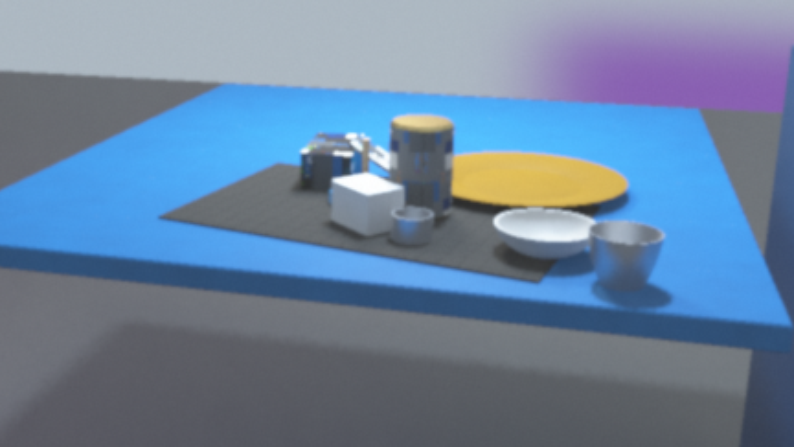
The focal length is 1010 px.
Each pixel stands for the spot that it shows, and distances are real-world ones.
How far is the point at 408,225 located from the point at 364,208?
around 0.06m
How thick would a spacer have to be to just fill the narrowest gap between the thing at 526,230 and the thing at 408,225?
around 0.07m
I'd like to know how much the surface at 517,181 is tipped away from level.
around 0 deg
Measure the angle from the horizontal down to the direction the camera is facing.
around 18 deg
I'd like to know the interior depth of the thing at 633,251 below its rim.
around 0.05m
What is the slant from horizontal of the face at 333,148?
around 2 deg
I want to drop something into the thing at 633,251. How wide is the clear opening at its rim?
around 0.07m
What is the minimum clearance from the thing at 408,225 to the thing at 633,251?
around 0.17m
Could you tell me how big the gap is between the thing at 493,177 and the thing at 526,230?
around 0.06m
